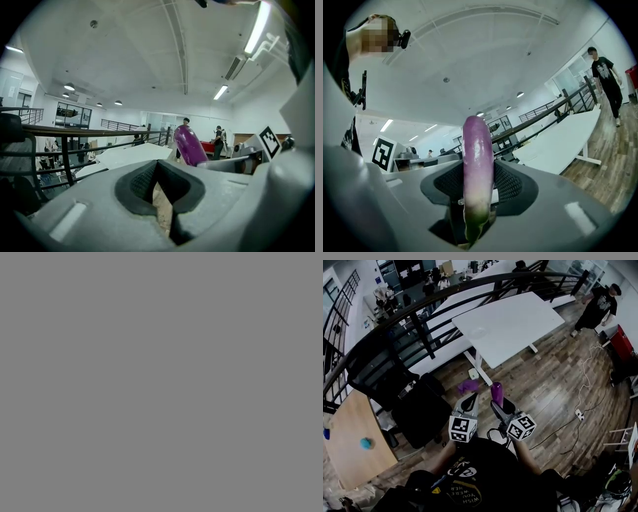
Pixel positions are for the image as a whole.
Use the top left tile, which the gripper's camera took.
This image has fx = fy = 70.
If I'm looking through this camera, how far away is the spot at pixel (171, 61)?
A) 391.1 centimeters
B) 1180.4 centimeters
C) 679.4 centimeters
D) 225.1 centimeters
D
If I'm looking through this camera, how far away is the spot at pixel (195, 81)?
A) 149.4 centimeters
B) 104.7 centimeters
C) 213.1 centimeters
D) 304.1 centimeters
D
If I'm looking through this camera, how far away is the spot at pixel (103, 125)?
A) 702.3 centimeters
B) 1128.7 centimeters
A
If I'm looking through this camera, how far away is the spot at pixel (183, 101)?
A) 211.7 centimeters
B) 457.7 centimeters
B
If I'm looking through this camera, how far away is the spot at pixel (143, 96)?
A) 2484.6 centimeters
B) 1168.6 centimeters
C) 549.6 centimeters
C
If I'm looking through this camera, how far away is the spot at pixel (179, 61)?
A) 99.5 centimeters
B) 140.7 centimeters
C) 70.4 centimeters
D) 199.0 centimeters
D
